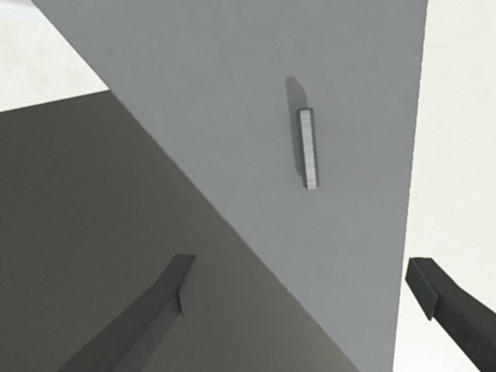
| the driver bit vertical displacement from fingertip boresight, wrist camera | Up by 1in. |
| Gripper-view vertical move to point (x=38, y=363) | Down. |
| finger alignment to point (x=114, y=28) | Left by 4in; up by 3in. |
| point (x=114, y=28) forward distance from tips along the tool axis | 3in. |
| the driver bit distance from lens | 7in. |
